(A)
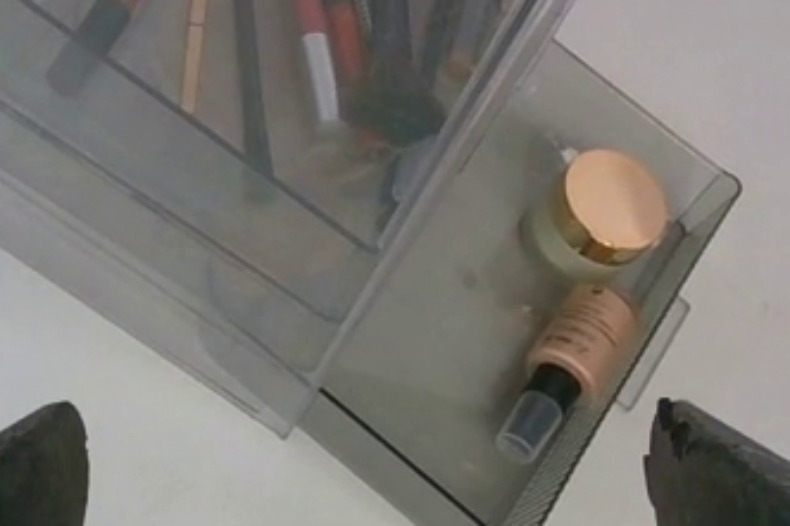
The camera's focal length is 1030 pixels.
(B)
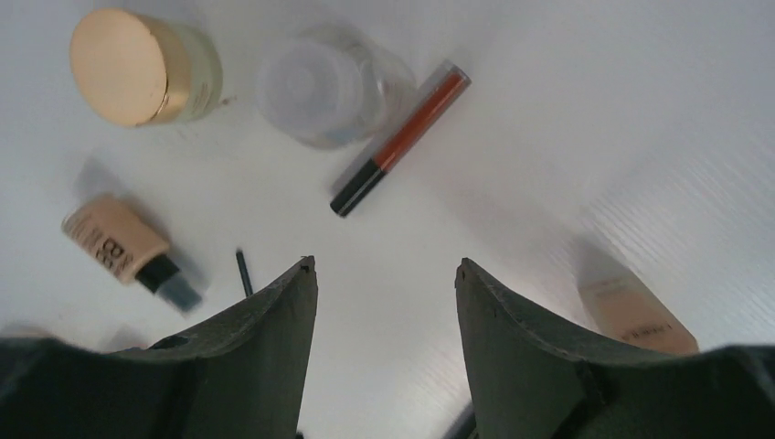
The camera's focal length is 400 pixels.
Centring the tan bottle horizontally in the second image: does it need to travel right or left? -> right
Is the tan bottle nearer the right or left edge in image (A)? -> right
